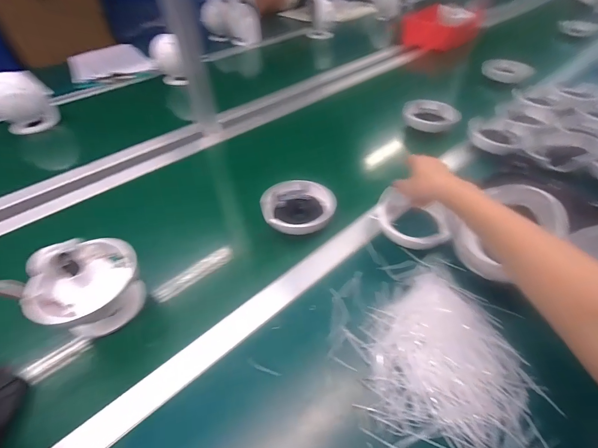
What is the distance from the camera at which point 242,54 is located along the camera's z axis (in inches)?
49.38

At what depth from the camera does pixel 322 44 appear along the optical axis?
4.296ft

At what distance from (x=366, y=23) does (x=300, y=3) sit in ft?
1.53

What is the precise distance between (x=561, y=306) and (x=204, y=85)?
749 mm

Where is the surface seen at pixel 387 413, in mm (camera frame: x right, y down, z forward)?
(98, 209, 330)

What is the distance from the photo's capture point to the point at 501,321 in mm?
405

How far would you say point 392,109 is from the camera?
3.611ft

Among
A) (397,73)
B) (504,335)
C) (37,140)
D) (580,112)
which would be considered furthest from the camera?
(397,73)

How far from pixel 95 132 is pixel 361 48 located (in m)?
1.15

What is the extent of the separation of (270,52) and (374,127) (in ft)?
1.89

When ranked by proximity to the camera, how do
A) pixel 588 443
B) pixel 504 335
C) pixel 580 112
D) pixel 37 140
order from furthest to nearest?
pixel 37 140, pixel 580 112, pixel 504 335, pixel 588 443

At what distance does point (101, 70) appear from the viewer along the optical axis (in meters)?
1.07

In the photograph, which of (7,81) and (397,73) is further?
(397,73)

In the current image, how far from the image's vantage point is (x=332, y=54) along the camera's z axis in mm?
1340

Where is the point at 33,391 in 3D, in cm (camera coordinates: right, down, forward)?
(-32.6, 20.6, 36.8)

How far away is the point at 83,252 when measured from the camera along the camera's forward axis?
388 mm

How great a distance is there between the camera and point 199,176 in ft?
2.95

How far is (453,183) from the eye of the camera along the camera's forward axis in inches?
14.71

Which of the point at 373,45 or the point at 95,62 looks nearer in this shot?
the point at 95,62

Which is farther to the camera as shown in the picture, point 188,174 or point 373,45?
point 373,45

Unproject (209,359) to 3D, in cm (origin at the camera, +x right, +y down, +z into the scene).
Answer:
(-11.2, 17.1, 37.7)

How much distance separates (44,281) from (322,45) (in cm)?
133.2

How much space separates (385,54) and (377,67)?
0.361ft
